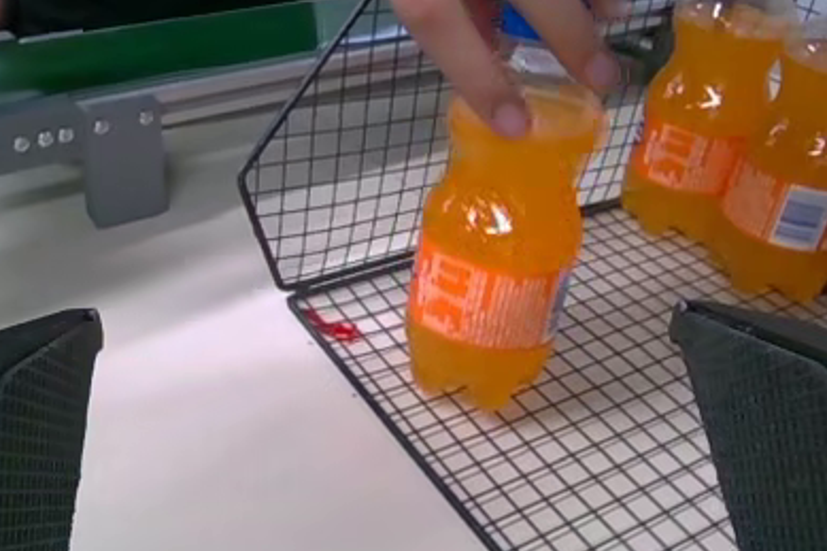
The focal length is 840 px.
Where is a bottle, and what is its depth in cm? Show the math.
Position in the image: (492, 279)
Edges: (430, 193), (581, 230)
Apparent span = √((581 - 430)² + (230 - 193)²) = 155 px
True span ≈ 5.8 cm
Depth = focal length × true span / apparent span = 840 × 5.8 / 155 = 31.4 cm
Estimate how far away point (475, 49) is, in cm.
25.1
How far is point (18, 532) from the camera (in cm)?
7.3
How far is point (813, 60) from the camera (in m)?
0.36
